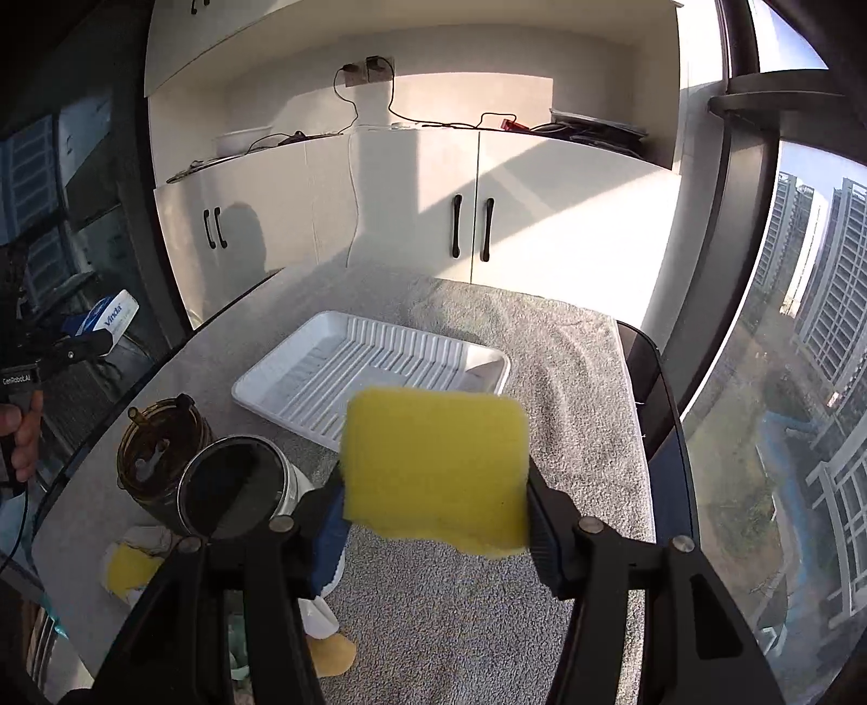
Distance of the yellow sponge @ (428, 463) relative to the white tray @ (302, 385)? Round it. Say it as you would aloud.
Thirteen inches

In the real world, how wide is the yellow sponge @ (428, 463)? Round it. Say it as you would aloud.
Two inches

Who's farther from the camera here, the white tray or the yellow sponge @ (428, 463)?
The white tray

